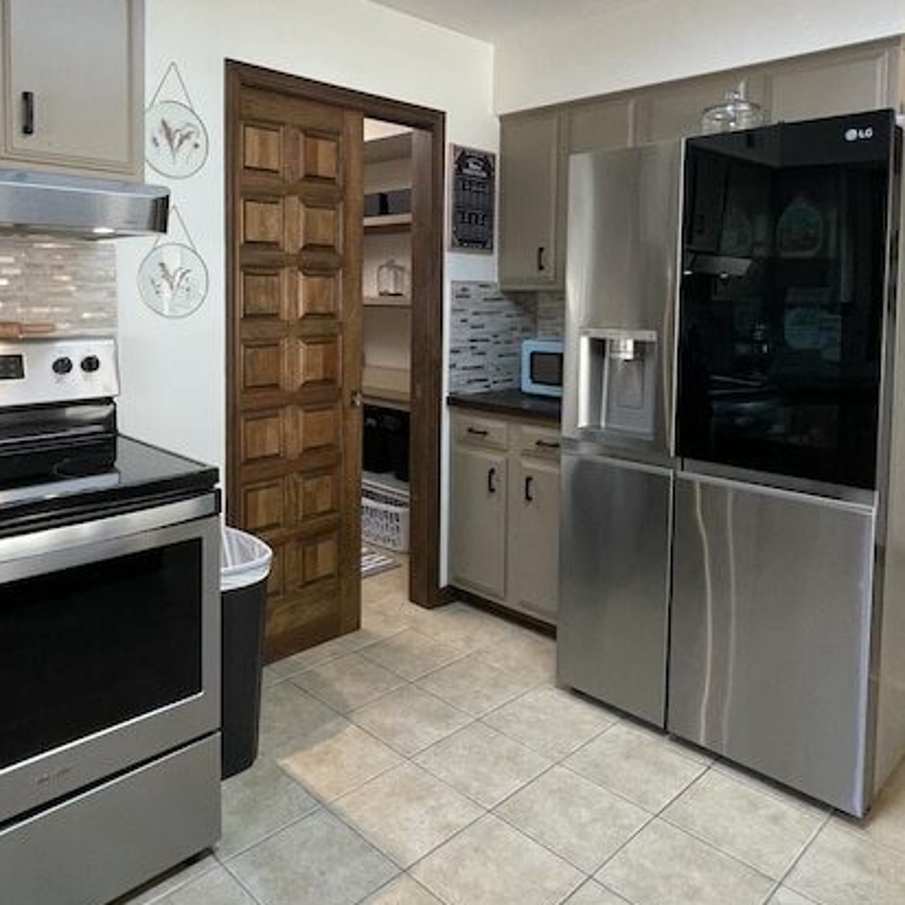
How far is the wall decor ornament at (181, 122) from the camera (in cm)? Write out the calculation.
Endpoints: (172, 63), (177, 181)
Real span ~ 38.4 cm
Span in pixels = sqrt((177 - 172)**2 + (181 - 63)**2) = 118 px
Focal length ~ 820 px
Depth = focal length * real span / span in pixels = 820 * 38.4 / 118 = 266.8 cm
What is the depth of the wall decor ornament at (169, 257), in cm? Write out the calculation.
Endpoints: (173, 206), (173, 321)
Real span ~ 37.6 cm
Span in pixels = 321 - 206 = 115 px
Depth = focal length * real span / span in pixels = 820 * 37.6 / 115 = 268.1 cm
